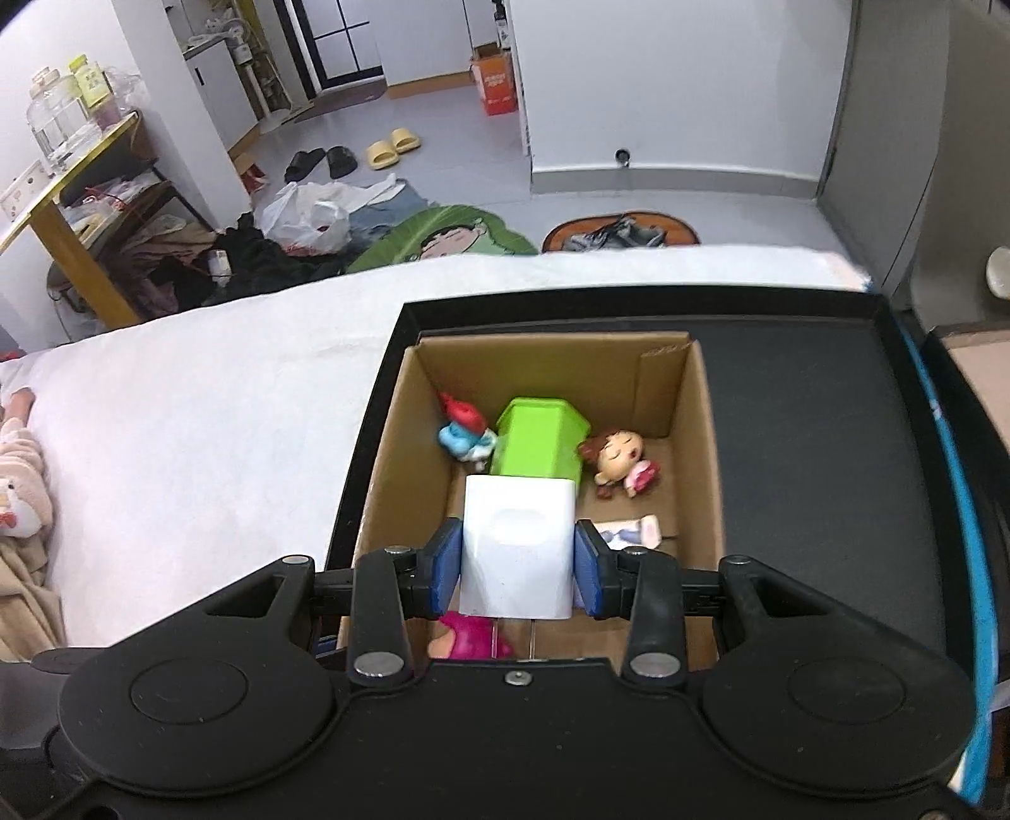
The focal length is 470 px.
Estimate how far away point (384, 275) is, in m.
0.446
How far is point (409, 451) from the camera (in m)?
0.246
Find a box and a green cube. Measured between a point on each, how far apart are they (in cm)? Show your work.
Box: at (492, 64), depth ≈ 148.1 cm
Green cube: at (541, 434), depth ≈ 26.2 cm
Difference across the image ≈ 141.5 cm
Depth difference = 148.1 - 26.2 = 121.9 cm
Straight-line distance = √(difference across the image² + depth difference²) = √(141.5² + 121.9²) = 186.8 cm
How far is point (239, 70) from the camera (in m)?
1.823
